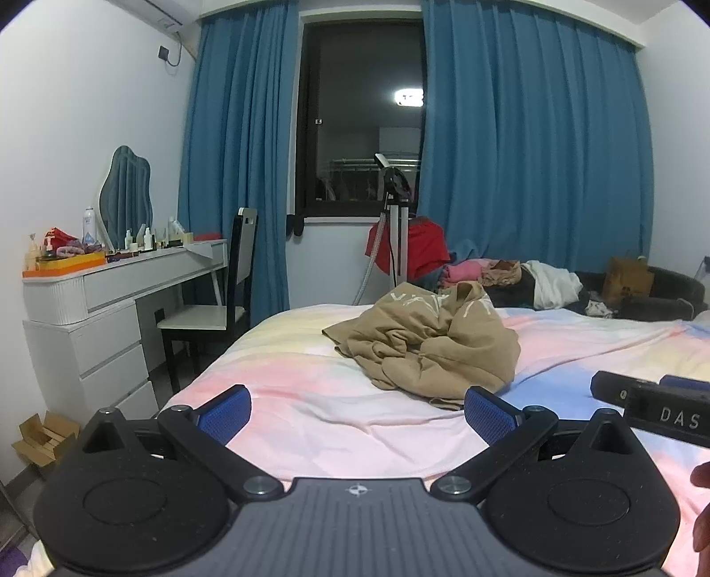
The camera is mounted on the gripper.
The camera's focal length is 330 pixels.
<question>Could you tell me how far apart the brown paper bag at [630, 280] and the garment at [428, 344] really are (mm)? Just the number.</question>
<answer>1666</answer>
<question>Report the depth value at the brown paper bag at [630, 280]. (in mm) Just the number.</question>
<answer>1365</answer>
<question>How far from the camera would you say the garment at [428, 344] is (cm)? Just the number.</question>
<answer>48.9</answer>
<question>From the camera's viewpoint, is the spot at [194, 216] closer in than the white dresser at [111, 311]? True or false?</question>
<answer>false</answer>
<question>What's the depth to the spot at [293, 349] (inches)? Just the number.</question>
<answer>23.0</answer>
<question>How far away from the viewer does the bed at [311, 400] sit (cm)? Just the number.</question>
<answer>44.0</answer>
